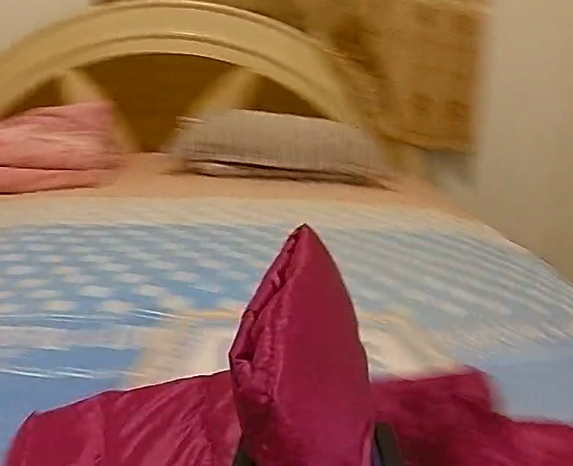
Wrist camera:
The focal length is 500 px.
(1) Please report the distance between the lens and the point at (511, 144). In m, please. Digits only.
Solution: 1.85
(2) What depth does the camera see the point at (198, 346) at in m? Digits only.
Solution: 0.51
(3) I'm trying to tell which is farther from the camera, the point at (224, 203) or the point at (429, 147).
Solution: point at (429, 147)
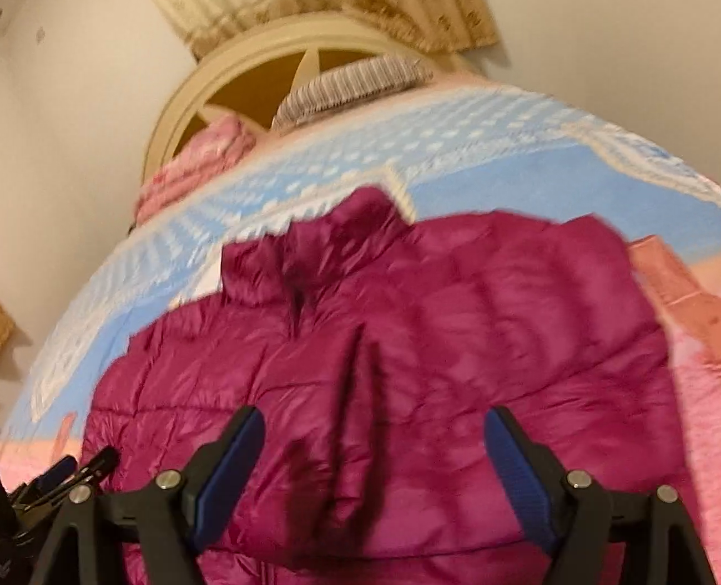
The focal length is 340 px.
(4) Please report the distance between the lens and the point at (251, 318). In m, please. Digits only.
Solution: 0.29
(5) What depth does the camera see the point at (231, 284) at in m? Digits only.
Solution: 0.32
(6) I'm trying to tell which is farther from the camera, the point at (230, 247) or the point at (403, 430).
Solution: point at (230, 247)
